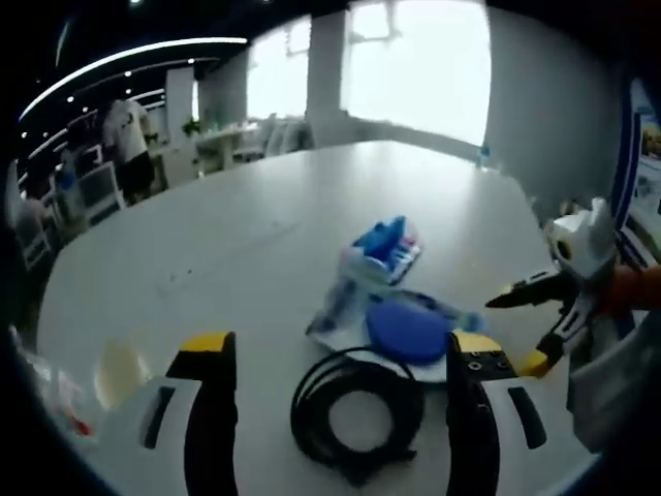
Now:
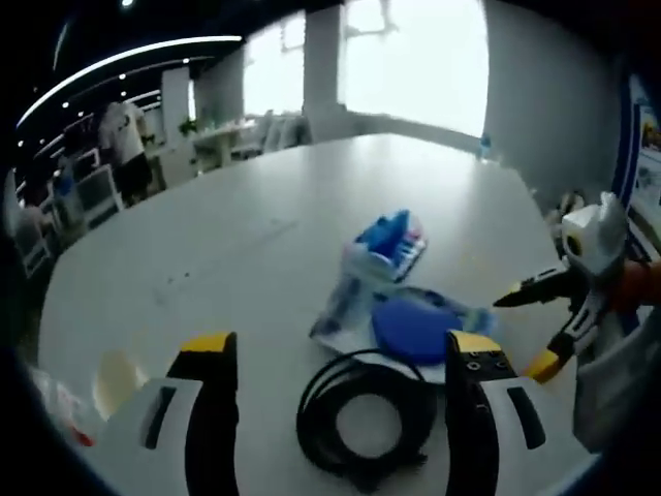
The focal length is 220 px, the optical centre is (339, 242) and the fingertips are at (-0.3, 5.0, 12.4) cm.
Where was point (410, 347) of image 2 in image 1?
[403, 347]
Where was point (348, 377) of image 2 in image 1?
[340, 374]
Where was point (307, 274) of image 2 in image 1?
[305, 275]
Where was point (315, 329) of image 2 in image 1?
[312, 327]
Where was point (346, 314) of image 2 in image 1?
[342, 313]
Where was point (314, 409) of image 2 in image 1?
[307, 404]
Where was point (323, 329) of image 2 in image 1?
[319, 327]
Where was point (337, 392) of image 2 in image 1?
[329, 387]
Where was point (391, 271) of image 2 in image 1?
[386, 274]
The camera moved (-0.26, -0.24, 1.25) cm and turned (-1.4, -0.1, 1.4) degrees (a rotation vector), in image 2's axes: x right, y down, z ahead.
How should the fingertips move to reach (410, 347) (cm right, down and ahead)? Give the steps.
In image 1: (403, 347)
Lens distortion: too large to triangulate
Depth ≈ 19.5 cm
Right of the camera ≈ 7.2 cm
Down from the camera ≈ 10.6 cm
Offset = (right, down, depth) - fingertips = (7.2, 10.6, 19.5) - (-0.3, 5.0, 12.4) = (7.5, 5.6, 7.1) cm
Between the fingers? no
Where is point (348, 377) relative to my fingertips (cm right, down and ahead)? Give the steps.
In image 1: (340, 374)
Lens distortion: too large to triangulate
Depth ≈ 17.7 cm
Right of the camera ≈ 0.9 cm
Down from the camera ≈ 12.6 cm
Offset = (right, down, depth) - fingertips = (0.9, 12.6, 17.7) - (-0.3, 5.0, 12.4) = (1.2, 7.6, 5.3) cm
Between the fingers? no
